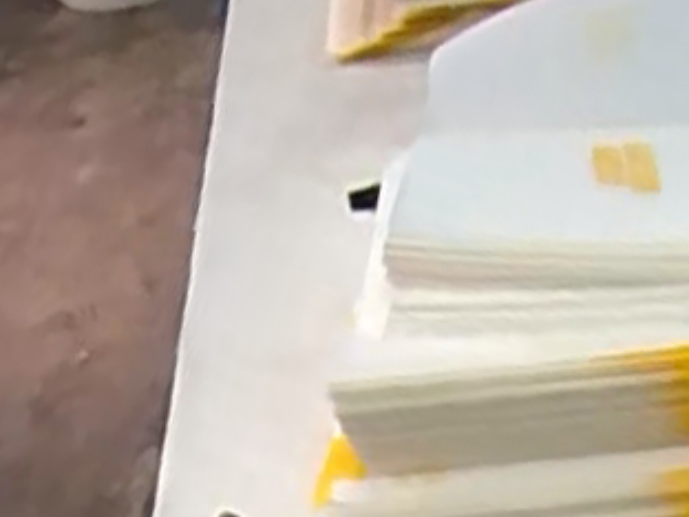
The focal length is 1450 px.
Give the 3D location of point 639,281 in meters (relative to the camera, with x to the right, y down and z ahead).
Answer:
(0.098, 0.008, 0.477)

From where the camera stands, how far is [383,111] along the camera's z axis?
786 mm

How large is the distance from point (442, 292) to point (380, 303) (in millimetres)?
25

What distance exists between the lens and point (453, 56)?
0.667 meters

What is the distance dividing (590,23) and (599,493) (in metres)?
0.275

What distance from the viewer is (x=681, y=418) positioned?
44.1 centimetres

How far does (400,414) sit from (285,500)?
0.102m

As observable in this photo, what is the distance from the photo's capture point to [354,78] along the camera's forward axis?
0.844 meters

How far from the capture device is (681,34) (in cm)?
62.3

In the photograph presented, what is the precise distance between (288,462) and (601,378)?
0.156 m

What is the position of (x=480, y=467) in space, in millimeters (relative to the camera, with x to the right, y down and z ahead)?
(43, 66, 459)

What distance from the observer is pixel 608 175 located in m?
0.534

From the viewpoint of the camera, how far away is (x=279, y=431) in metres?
0.562

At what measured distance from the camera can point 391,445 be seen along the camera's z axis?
45.6cm

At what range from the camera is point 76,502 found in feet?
5.599

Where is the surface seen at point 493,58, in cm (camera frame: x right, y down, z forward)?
(6.7, -9.1, 66.0)

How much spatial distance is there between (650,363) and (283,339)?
21.0 cm
